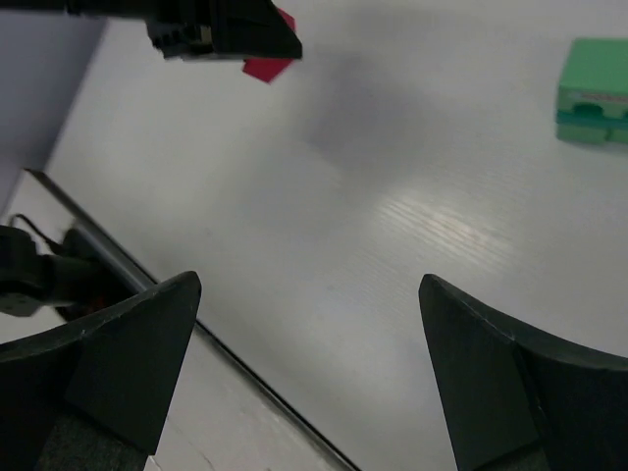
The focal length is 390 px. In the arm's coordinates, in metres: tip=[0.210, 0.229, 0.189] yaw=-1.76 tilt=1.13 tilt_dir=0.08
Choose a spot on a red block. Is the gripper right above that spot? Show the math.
Red block: at (265, 69)
Spot straight below the gripper: (427, 294)
Offset right in the picture ≈ -0.109 m
Offset up in the picture ≈ 0.189 m
Picture right, in the arm's axes = (cos(yaw), sin(yaw)) = (cos(-1.76), sin(-1.76)) = (-0.188, -0.982)
Picture up, in the arm's axes = (-sin(yaw), cos(yaw)) = (0.982, -0.188)
Move = offset right × picture right + offset up × picture up = -0.109 × (-0.188, -0.982) + 0.189 × (0.982, -0.188) = (0.206, 0.072) m
New position = tip + move = (0.210, 0.229) + (0.206, 0.072) = (0.416, 0.301) m
Length of the move = √(0.206² + 0.072²) = 0.218 m
Lined up (within 0.02 m)? 0.218 ≥ 0.02, so no
